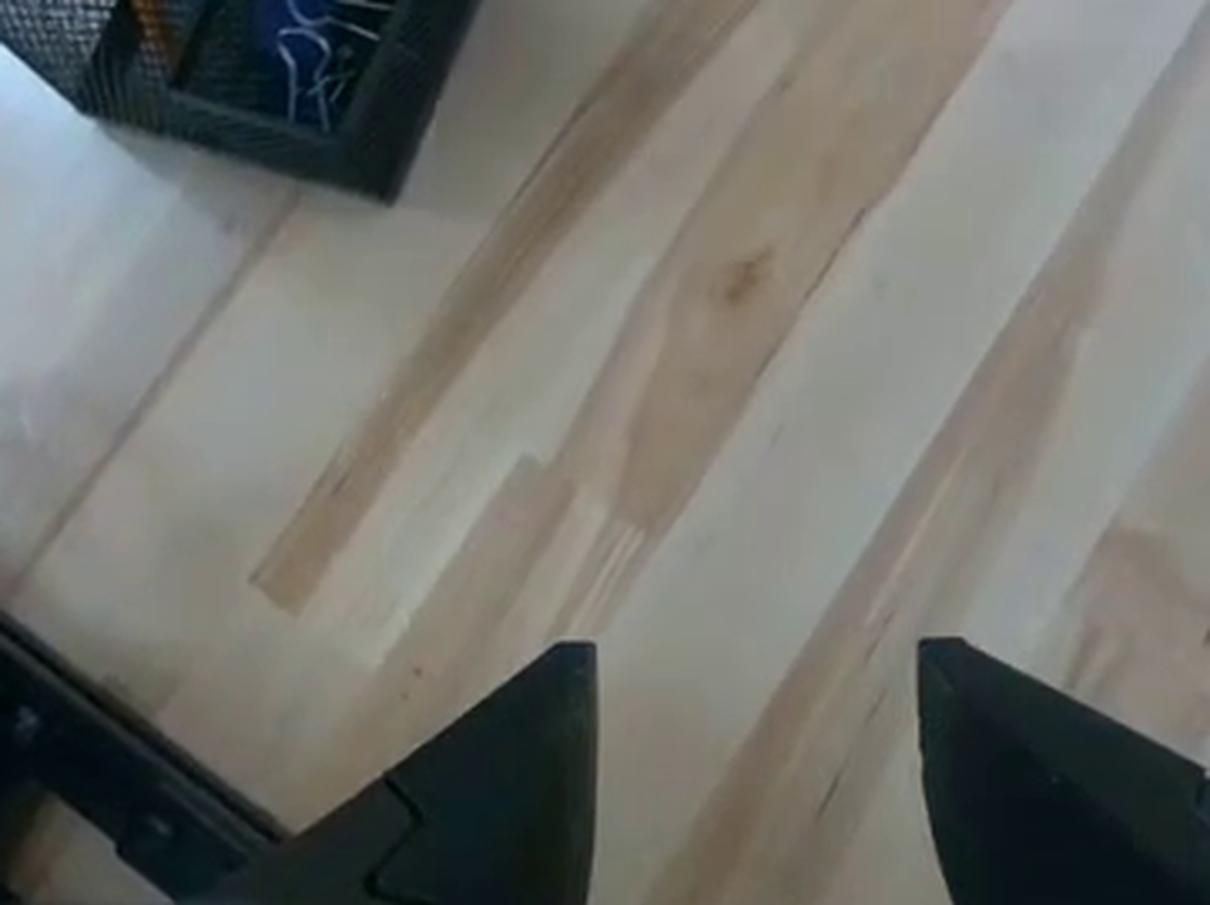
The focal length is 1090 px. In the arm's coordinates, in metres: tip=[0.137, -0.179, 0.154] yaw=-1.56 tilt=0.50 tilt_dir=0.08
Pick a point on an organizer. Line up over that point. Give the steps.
Organizer: pixel (199, 21)
Going straight down, the gripper lands at: (730, 675)
Gap right in the image: about -0.136 m
Gap up in the image: about 0.168 m
Image right, in the arm's axes = (cos(yaw), sin(yaw)) = (cos(-1.56), sin(-1.56)) = (0.011, -1.000)
Image up, in the arm's axes = (-sin(yaw), cos(yaw)) = (1.000, 0.011)
Move = gap right * image right + gap up * image up = -0.136 * (0.011, -1.000) + 0.168 * (1.000, 0.011) = (0.167, 0.138) m
Goal = tip + move = (0.137, -0.179) + (0.167, 0.138) = (0.304, -0.041) m
Distance to move = sqrt(0.167^2 + 0.138^2) = 0.217 m
Lined up already (within 0.02 m)? 0.217 >= 0.02, so no
